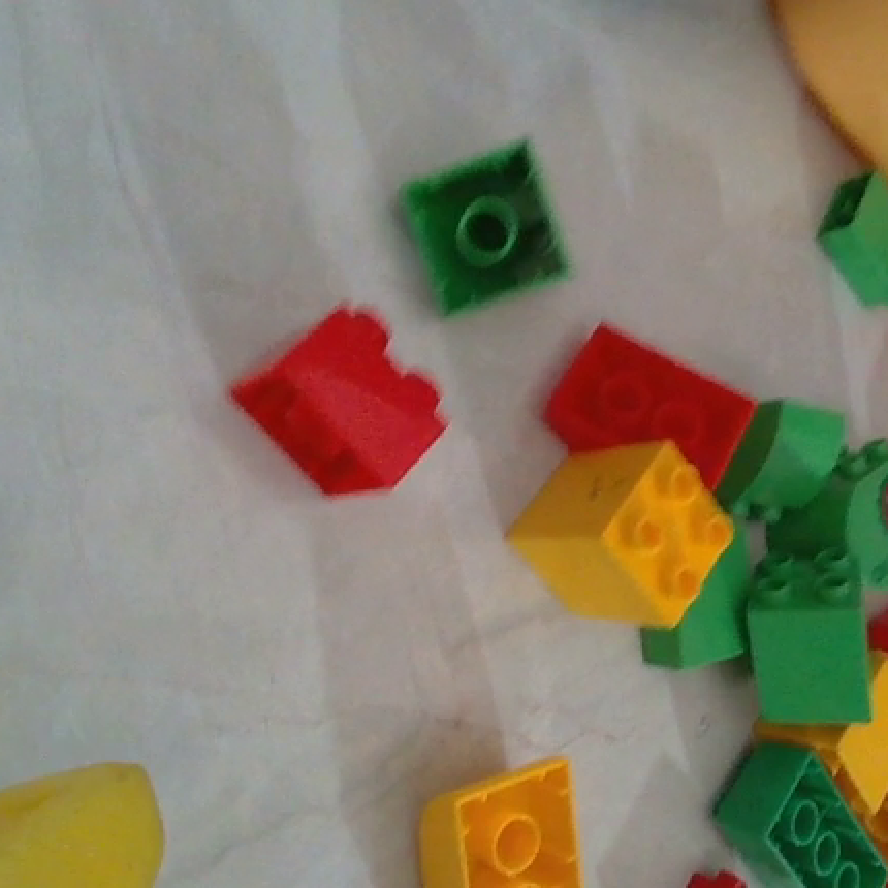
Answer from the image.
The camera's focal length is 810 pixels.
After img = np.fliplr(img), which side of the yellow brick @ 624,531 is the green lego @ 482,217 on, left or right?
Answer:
right
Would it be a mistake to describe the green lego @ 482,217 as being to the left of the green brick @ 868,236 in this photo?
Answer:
no
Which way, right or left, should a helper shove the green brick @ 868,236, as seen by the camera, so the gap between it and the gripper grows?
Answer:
right
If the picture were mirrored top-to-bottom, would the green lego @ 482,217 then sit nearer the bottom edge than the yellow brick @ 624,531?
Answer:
yes
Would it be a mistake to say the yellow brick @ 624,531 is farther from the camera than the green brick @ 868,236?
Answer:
yes
